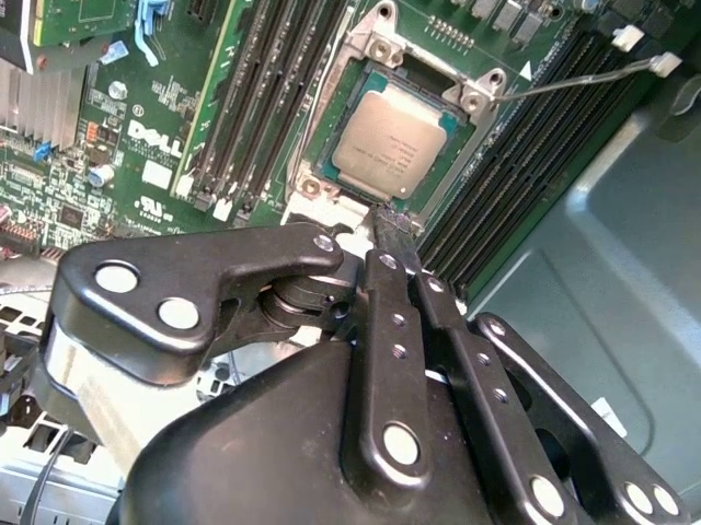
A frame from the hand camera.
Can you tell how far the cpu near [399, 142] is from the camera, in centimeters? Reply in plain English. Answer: The cpu near [399, 142] lies at roughly 20.0cm from the camera.
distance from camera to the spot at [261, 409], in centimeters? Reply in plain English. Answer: The camera is separated from the spot at [261, 409] by 6.5cm.
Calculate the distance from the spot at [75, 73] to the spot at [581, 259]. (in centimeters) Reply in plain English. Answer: The estimated distance from the spot at [581, 259] to the spot at [75, 73] is 23.9cm.
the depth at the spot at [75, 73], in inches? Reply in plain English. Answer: The distance from the camera to the spot at [75, 73] is 7.4in.
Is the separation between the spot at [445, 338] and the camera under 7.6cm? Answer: no
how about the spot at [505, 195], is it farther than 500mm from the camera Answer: no
